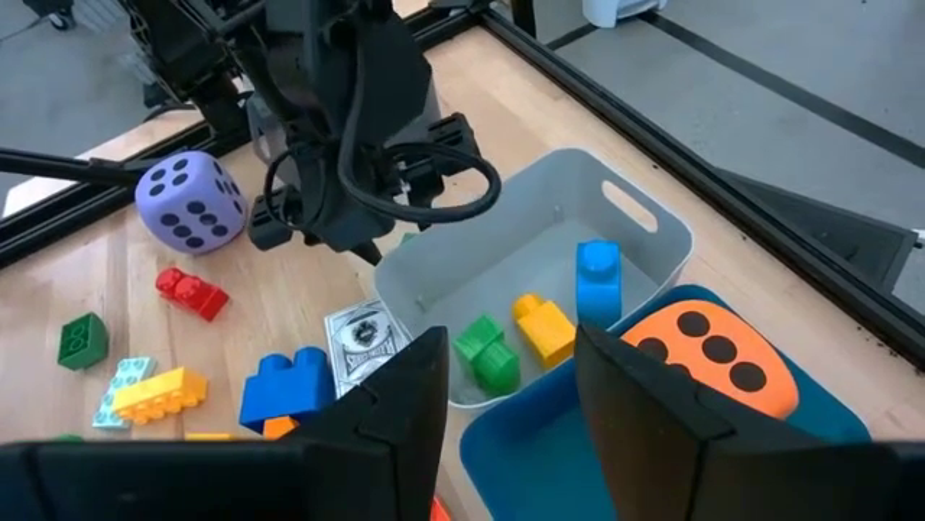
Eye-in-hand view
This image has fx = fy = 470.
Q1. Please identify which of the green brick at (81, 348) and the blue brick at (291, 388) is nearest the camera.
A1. the blue brick

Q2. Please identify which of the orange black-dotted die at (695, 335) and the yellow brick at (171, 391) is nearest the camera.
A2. the orange black-dotted die

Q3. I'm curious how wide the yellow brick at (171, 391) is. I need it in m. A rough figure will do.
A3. 0.03 meters

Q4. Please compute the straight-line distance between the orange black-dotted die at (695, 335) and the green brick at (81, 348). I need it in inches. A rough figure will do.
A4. 21 inches

